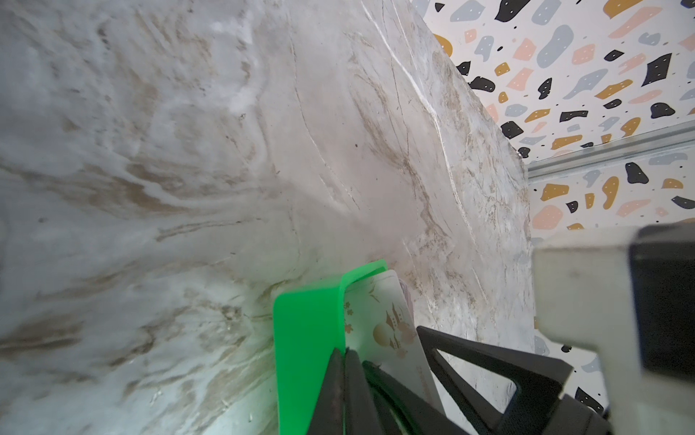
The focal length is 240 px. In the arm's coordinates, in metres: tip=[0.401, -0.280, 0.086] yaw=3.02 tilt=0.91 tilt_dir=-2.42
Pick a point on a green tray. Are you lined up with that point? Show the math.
Green tray: pixel (315, 337)
Where the gripper would land, going straight down: (309, 355)
Error right in the image ≈ 0.000 m
Error up in the image ≈ 0.008 m
Image right, in the arm's axes = (cos(yaw), sin(yaw)) = (cos(3.02), sin(3.02)) = (-0.993, 0.121)
Image up, in the arm's axes = (-sin(yaw), cos(yaw)) = (-0.121, -0.993)
Move = error right × image right + error up × image up = 0.000 × (-0.993, 0.121) + 0.008 × (-0.121, -0.993) = (-0.001, -0.008) m
New position = tip + move = (0.401, -0.280) + (-0.001, -0.008) = (0.400, -0.288) m
Distance to move = √((-0.001)² + (-0.008)²) = 0.008 m
Lined up (within 0.02 m)? 0.008 < 0.02, so yes
